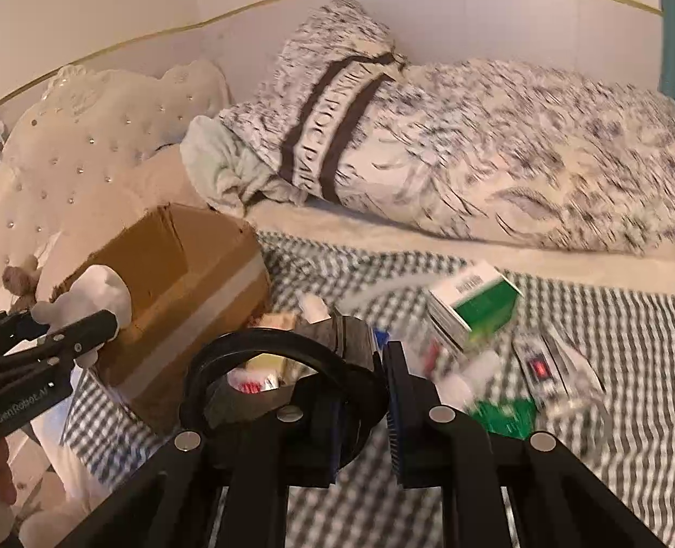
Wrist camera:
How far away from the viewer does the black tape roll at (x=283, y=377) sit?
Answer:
14.9 inches
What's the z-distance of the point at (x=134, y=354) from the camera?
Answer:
11.1 inches
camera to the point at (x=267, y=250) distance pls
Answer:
22.4 inches
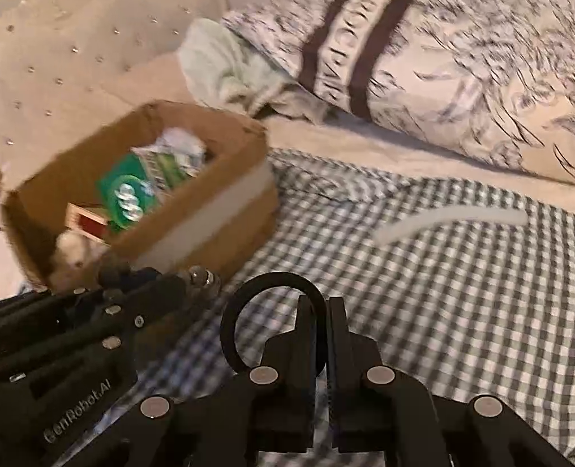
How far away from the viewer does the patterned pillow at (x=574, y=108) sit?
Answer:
13.3 inches
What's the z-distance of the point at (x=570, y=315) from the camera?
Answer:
10.1 inches
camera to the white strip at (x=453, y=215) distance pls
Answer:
15.3 inches
